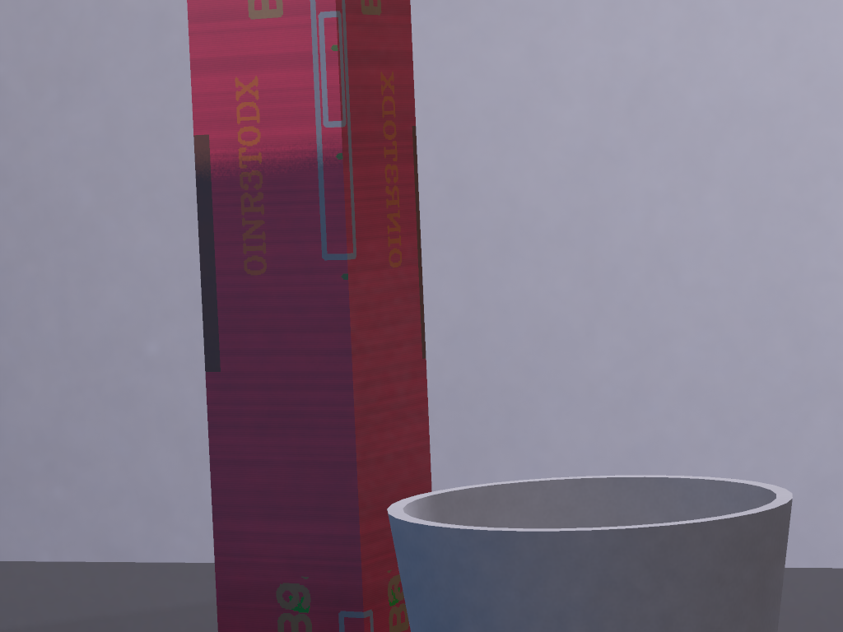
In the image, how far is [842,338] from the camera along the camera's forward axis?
3004 mm

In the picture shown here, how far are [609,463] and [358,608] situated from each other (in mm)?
2438

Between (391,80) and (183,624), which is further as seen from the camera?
(183,624)

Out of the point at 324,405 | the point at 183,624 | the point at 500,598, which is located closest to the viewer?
the point at 500,598

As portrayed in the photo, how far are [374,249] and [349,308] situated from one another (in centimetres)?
2.0

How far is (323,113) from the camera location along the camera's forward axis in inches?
27.36

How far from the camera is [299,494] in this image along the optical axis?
707 millimetres

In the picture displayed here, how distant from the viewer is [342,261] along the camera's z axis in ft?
2.282

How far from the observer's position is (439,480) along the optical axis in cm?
321.6

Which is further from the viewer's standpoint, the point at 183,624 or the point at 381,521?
the point at 183,624

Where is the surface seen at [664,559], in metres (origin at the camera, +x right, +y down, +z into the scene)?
(0.043, 0.043, 0.484)

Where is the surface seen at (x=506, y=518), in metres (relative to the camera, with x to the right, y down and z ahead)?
(0.017, 0.041, 0.550)

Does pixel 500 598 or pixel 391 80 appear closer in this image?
pixel 500 598

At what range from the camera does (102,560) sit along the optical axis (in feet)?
11.195

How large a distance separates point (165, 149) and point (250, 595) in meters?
2.642

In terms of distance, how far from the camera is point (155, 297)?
3.353 m

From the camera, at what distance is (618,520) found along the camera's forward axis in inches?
21.77

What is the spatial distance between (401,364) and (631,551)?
0.242 metres

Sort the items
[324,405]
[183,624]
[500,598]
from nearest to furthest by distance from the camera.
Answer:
1. [500,598]
2. [324,405]
3. [183,624]

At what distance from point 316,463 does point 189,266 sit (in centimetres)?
264.0

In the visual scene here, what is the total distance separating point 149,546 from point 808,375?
86.9 centimetres

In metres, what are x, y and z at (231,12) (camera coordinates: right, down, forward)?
(-0.049, -0.078, 0.706)

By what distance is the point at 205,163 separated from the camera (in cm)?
71.3
